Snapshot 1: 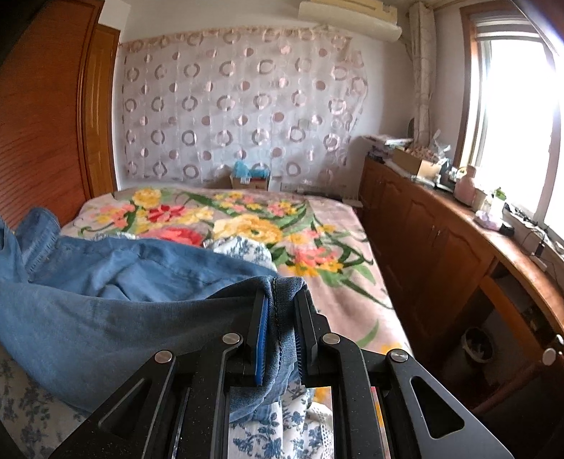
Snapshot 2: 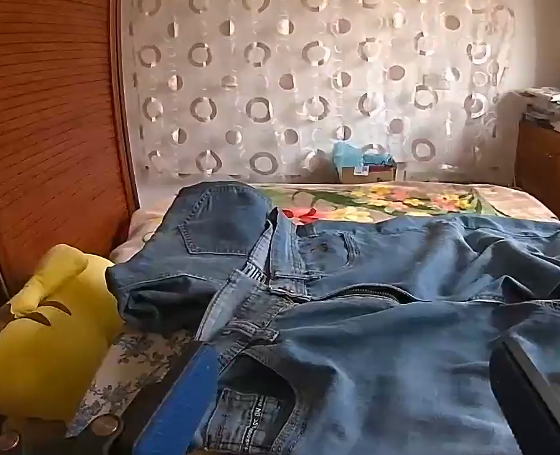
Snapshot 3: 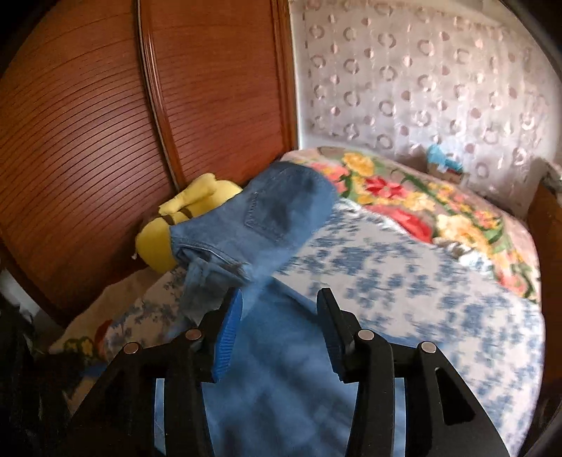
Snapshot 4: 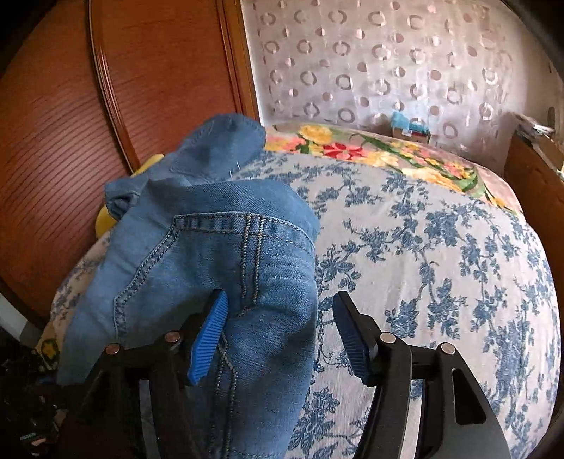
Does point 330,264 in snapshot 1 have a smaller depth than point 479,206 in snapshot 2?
yes

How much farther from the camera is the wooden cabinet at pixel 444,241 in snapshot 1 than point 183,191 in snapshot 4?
30.5 inches

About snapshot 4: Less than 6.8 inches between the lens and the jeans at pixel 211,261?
yes

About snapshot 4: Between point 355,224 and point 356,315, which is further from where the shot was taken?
point 355,224

